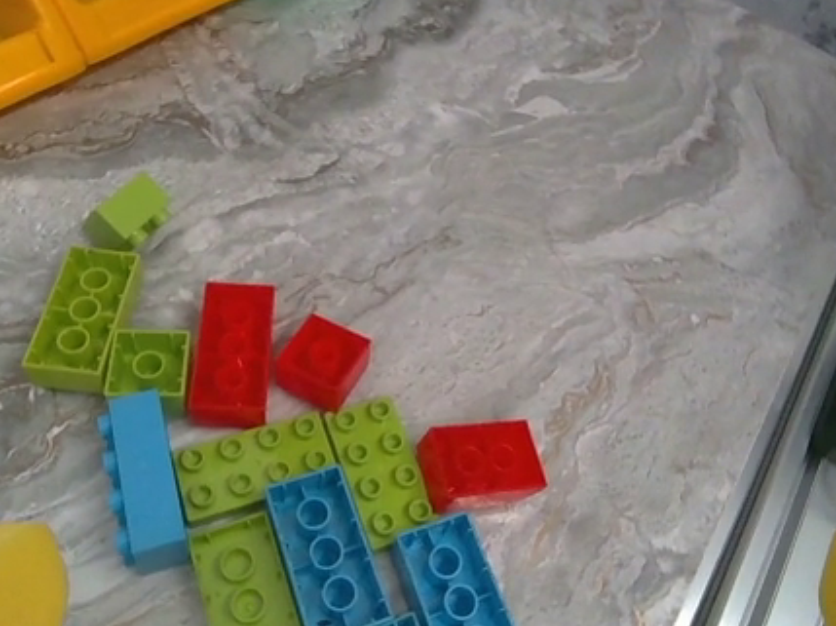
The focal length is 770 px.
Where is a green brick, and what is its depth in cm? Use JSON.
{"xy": [250, 605], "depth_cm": 28.9}
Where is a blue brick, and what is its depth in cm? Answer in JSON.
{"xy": [453, 591], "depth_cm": 29.1}
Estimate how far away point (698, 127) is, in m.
0.51
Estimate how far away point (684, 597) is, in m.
0.33
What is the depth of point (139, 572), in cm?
29.0
